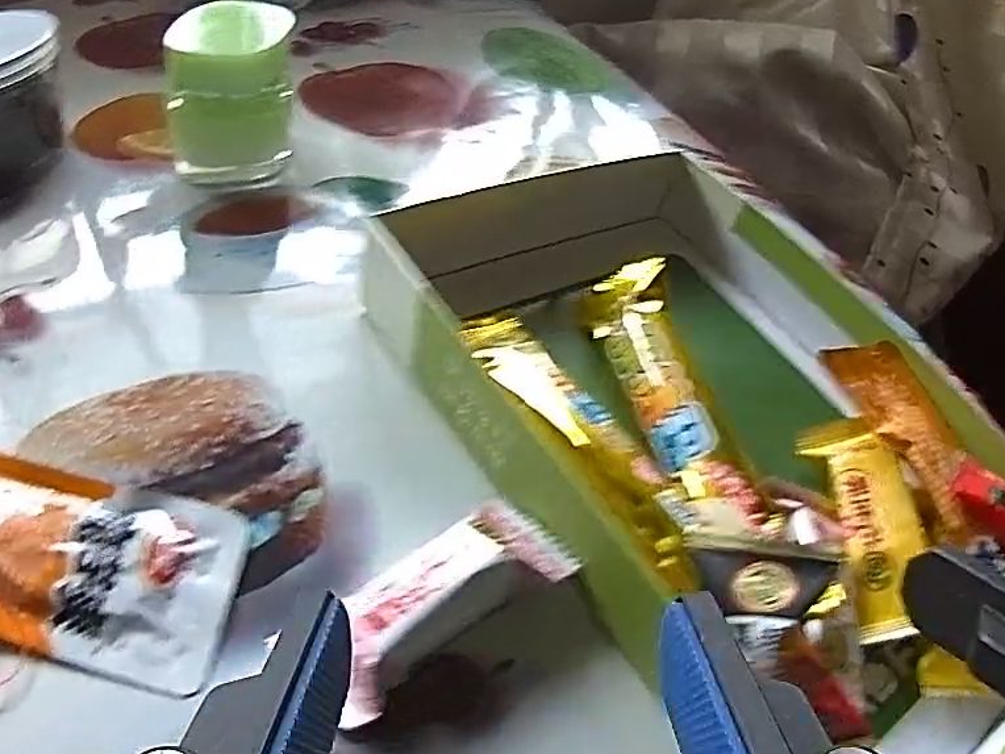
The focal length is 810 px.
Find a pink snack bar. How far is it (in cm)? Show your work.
Pixel: (492, 554)
Edges: (398, 561), (454, 638)
Size in the image = √((454 − 398)² + (638 − 561)²) = 95 px
Physical size ≈ 2.3 cm
Distance from the camera = focal length × physical size ÷ size in the image = 810 × 2.3 ÷ 95 = 19.6 cm
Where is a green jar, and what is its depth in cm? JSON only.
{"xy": [229, 49], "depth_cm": 27.5}
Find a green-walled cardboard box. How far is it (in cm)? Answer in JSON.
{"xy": [537, 226], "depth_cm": 29.9}
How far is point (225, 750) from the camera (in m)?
0.081
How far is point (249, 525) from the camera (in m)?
0.212
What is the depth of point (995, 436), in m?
0.238
